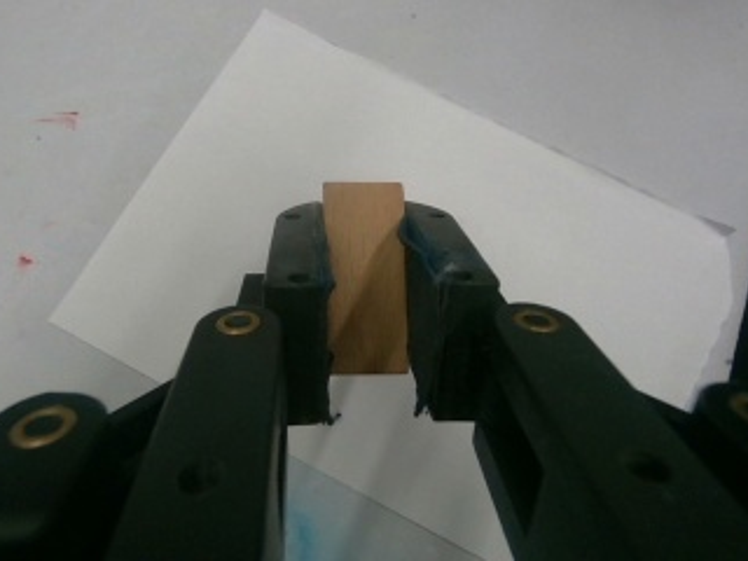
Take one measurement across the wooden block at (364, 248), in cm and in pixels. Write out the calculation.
Real span ~ 3.9 cm
Edge pixels: (362, 182), (368, 371)
Span in the image = sqrt((368 - 362)**2 + (371 - 182)**2) = 189 px
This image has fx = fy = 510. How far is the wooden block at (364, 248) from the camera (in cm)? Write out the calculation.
Distance from the camera = focal length * real span / span in the image = 510 * 3.9 / 189 = 10.5 cm
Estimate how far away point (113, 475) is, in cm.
6.3
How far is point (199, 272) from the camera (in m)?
0.135
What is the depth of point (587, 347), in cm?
7.3
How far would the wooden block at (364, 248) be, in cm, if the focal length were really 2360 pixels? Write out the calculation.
Distance from the camera = focal length * real span / span in the image = 2360 * 3.9 / 189 = 48.7 cm
